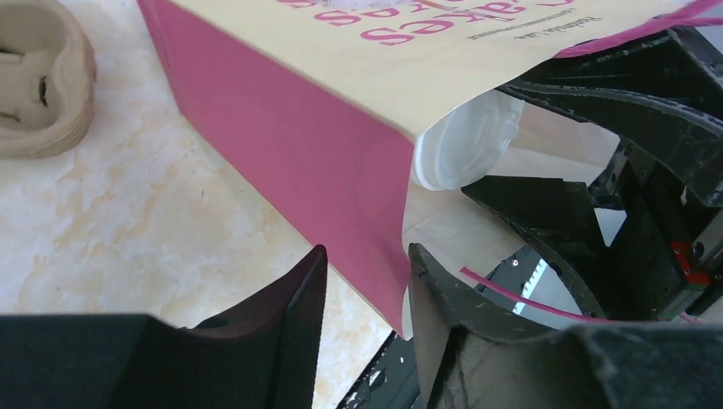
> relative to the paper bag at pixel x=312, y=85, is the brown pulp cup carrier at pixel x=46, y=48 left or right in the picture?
left
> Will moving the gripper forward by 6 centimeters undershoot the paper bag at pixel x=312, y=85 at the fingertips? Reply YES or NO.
NO
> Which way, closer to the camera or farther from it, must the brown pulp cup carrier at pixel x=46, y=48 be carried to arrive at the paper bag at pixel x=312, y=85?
closer
